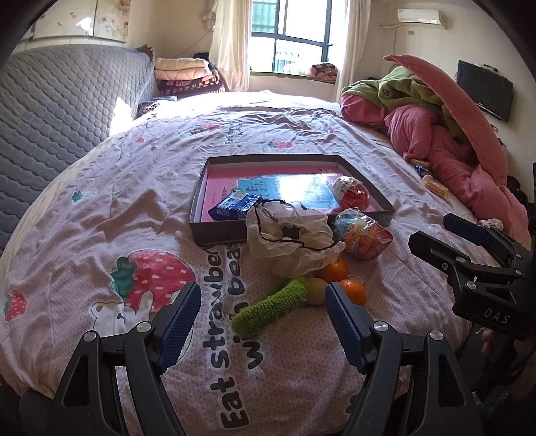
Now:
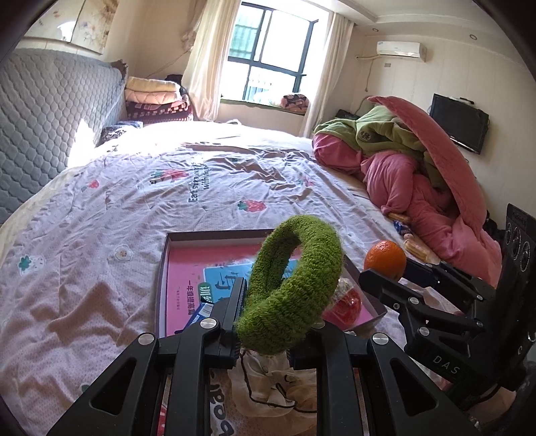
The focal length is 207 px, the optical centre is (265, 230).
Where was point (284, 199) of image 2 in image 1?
[310, 141]
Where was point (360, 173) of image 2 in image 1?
[385, 127]
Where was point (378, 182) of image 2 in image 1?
[399, 132]
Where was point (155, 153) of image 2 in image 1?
[193, 115]
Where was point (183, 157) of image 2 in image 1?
[219, 116]
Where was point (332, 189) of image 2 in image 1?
[356, 136]
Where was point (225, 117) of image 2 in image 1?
[256, 89]
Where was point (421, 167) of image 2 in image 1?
[441, 120]
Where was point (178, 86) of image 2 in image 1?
[206, 62]
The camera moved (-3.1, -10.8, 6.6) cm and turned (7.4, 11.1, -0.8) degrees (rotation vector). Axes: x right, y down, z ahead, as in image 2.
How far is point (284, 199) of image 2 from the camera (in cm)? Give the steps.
In image 1: (310, 141)
Lens distortion: too large to triangulate
Depth ≈ 57.3 cm
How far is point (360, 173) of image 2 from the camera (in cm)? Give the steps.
In image 1: (385, 127)
Lens distortion: too large to triangulate
Depth ≈ 89.0 cm
